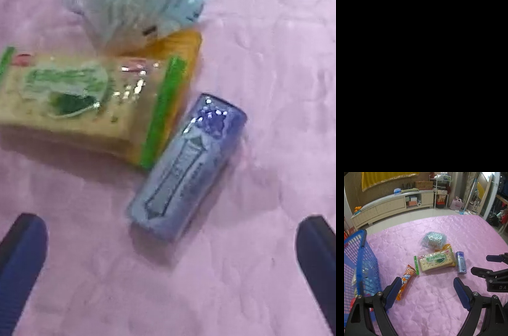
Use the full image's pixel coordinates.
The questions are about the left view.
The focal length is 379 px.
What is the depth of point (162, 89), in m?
0.203
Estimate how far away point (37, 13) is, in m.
0.271
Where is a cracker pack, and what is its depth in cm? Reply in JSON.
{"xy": [77, 100], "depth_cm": 20.4}
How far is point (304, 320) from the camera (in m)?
0.160
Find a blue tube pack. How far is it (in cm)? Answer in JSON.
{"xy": [188, 171], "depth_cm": 18.3}
